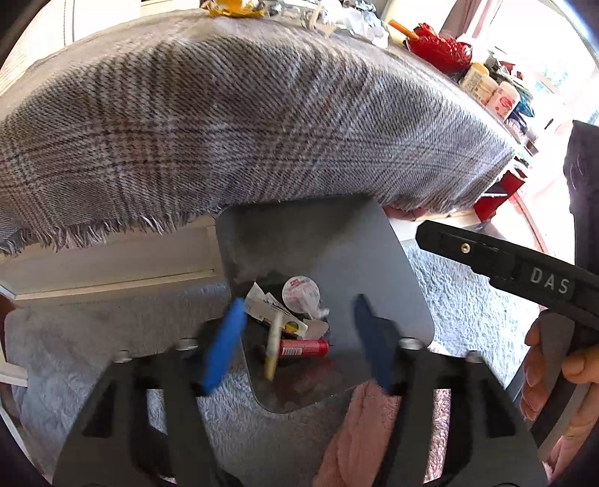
Of the two, point <286, 123> and point <335, 244>, which is closest to the camera?
=> point <286, 123>
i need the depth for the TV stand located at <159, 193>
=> not in the image
Depth reading at the dark grey trash bin located at <318, 228>?
=> ~0.228 m
distance from camera to the grey plaid cloth located at <243, 124>?
=> ~0.126 m
